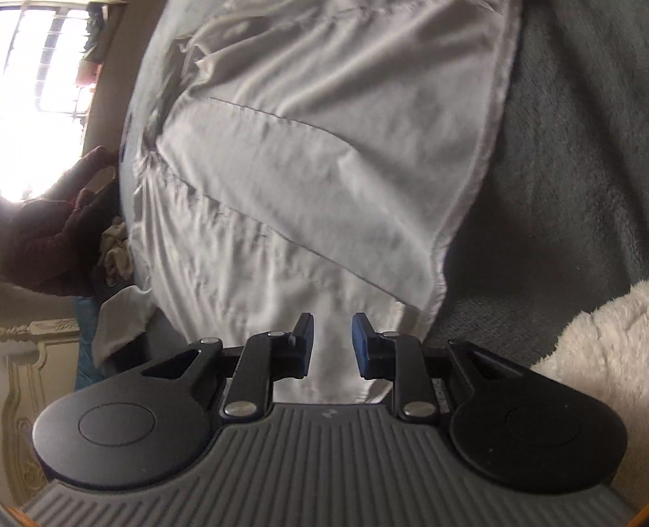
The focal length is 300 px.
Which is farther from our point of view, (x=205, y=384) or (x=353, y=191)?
(x=353, y=191)

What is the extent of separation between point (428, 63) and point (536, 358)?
161mm

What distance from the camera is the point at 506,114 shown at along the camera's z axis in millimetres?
111

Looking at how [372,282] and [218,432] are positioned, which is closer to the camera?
[218,432]

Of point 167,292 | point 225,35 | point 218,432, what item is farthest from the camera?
point 167,292

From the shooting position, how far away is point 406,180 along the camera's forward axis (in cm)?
14.9

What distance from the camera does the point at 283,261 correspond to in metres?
0.219

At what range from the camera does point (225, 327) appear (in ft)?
0.945

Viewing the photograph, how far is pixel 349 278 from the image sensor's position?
0.181 m

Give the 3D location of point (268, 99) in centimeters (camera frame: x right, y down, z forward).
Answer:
(-5.0, -13.1, 21.5)

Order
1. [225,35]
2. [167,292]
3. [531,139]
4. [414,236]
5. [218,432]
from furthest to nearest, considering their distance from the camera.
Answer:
[167,292] > [225,35] > [414,236] > [531,139] > [218,432]

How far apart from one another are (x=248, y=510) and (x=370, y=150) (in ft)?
0.544

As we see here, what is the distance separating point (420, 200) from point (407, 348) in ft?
0.274

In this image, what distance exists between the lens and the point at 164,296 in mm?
407

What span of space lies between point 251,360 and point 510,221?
12.1cm

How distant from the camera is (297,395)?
0.730 ft

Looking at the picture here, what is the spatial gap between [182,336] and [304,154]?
312mm

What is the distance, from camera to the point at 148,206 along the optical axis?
1.497ft

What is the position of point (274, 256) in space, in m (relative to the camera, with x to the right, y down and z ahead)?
(-0.042, -0.004, 0.225)

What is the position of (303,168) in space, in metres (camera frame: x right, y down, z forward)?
(-0.018, -0.062, 0.195)

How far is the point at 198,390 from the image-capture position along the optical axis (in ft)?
0.216

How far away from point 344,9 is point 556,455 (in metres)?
0.262

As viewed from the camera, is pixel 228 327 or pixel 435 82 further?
pixel 228 327
